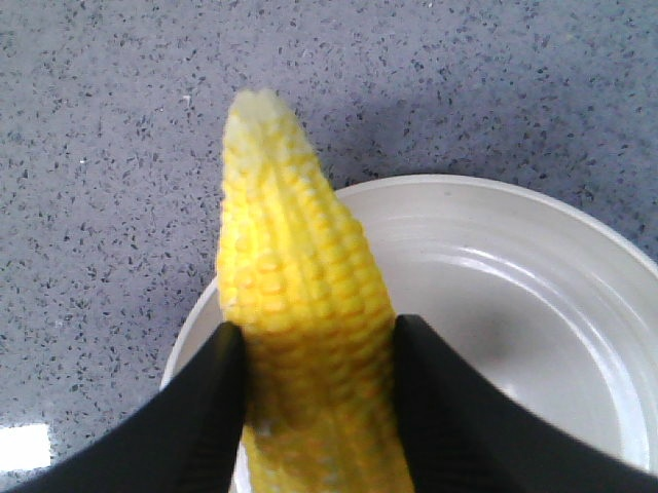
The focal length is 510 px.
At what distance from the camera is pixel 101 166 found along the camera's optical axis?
23.1cm

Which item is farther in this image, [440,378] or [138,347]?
[138,347]

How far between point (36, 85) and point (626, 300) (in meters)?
0.261

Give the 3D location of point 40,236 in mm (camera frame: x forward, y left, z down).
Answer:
(232, 124, 5)

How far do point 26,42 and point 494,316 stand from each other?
24.3 centimetres

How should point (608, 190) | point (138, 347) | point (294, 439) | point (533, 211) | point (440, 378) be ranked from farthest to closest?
point (138, 347) → point (608, 190) → point (533, 211) → point (294, 439) → point (440, 378)

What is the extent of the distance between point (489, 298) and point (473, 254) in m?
0.018

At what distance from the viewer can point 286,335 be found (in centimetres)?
10.8

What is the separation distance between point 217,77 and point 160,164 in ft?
0.152

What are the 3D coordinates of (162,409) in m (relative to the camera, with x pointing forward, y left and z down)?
(0.079, 0.024, 0.028)

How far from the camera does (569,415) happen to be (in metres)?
0.185

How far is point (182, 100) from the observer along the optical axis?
0.229 m

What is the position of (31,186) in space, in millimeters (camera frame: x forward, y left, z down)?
(235, 131, -18)

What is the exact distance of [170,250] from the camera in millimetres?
221

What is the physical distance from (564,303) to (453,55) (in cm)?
10.7

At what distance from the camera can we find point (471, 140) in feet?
0.676

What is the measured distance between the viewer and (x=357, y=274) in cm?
11.3

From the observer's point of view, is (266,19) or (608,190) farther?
(266,19)

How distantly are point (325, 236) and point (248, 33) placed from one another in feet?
0.491

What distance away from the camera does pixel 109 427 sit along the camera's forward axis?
0.216 meters

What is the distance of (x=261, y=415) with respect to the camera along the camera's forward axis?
114 mm

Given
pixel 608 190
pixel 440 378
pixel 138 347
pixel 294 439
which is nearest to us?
pixel 440 378
